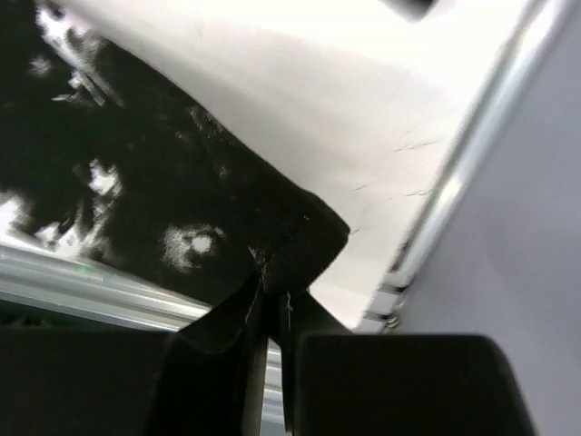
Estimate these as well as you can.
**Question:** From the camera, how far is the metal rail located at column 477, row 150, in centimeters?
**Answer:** 21.1 centimeters

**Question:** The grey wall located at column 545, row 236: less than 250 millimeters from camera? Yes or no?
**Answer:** Yes

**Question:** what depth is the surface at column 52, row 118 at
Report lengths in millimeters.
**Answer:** 188 millimeters

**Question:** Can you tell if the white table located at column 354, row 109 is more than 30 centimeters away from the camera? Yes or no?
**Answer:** No

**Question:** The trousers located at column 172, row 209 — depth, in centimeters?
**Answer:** 19.6 centimeters

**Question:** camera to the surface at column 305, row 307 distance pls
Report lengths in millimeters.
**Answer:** 90 millimeters

